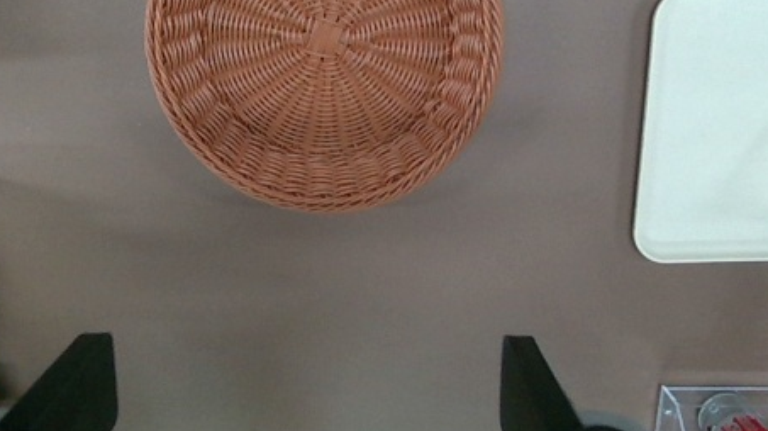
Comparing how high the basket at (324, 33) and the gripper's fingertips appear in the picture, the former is higher.
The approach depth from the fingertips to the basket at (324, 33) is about 42.8 centimetres.
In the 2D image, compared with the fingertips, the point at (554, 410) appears lower.
